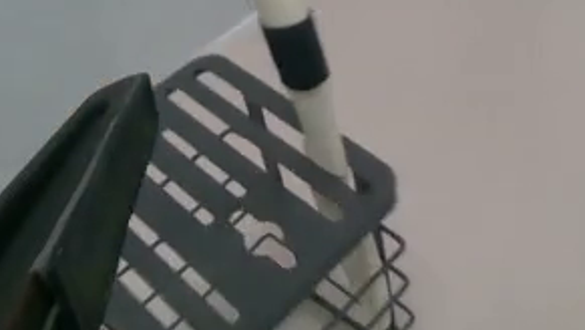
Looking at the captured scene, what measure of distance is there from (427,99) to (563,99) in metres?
0.122

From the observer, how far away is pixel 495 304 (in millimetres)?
422

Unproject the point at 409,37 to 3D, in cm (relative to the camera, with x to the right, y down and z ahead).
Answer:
(12.3, -13.4, 67.2)

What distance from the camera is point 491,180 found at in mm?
505

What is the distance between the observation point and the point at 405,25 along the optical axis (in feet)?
2.250

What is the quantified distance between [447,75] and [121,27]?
1.045 ft

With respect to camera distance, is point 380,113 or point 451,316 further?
point 380,113

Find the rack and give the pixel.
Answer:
(246, 226)

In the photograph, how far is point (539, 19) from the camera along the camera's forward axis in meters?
0.647

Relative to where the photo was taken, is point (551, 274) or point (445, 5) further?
point (445, 5)

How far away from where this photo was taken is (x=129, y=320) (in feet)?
0.803

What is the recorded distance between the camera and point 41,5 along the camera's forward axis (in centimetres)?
58.0

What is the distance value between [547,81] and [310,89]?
0.393 metres

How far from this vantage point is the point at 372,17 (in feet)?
2.305

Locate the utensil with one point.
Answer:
[294,55]

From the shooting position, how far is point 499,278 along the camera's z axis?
0.435 meters

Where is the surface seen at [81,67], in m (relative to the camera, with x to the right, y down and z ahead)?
(-0.197, -0.092, 0.630)

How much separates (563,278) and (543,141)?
0.138 metres
